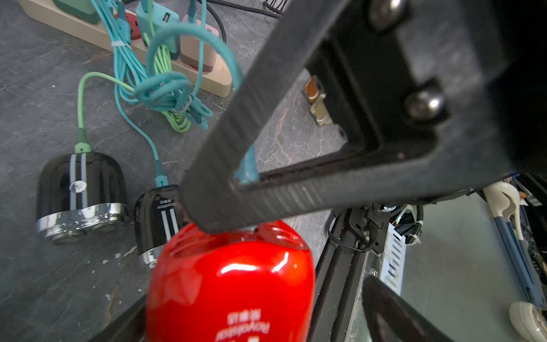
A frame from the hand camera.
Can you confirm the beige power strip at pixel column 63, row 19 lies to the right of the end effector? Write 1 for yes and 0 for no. 0
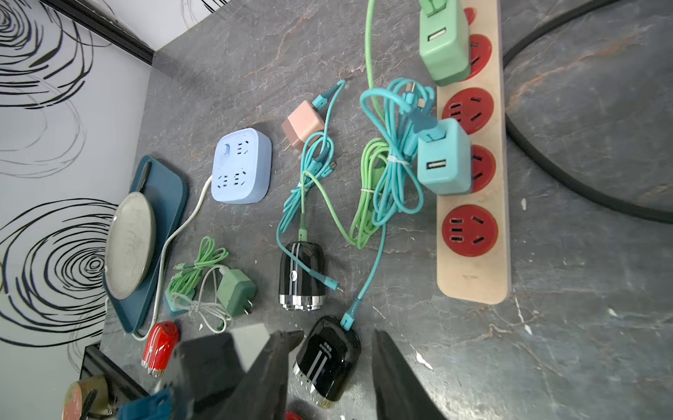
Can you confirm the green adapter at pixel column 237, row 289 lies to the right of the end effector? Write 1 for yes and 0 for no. 0
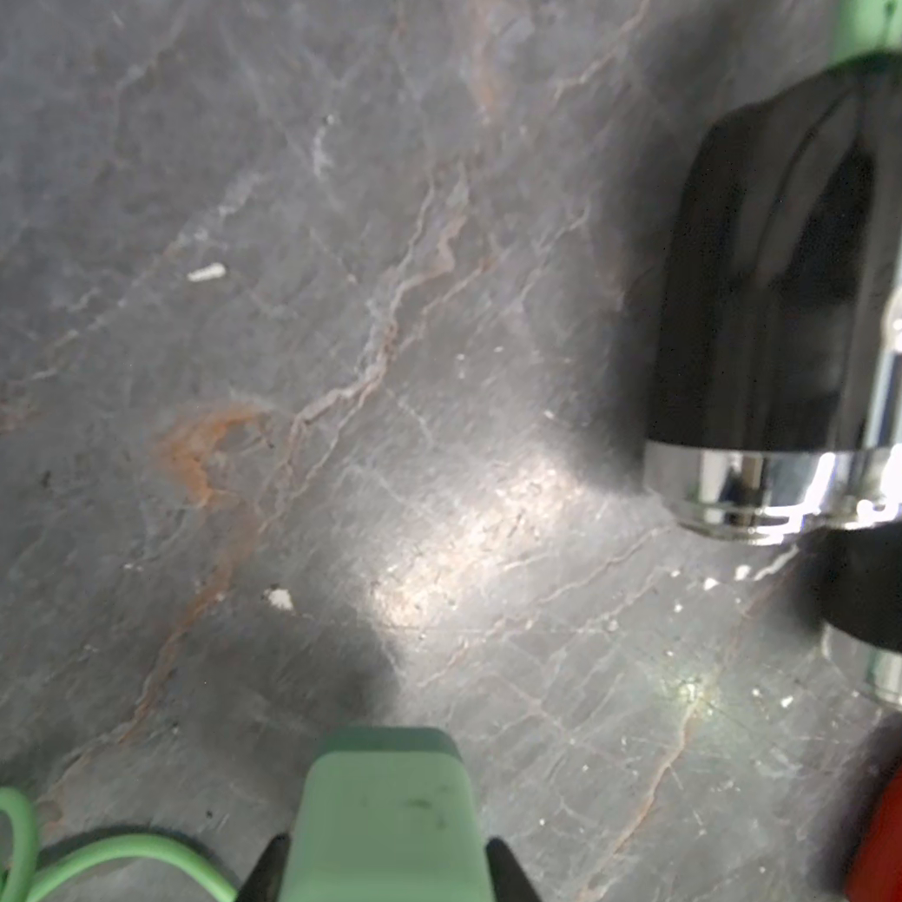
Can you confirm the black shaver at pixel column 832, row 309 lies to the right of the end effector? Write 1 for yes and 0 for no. 1
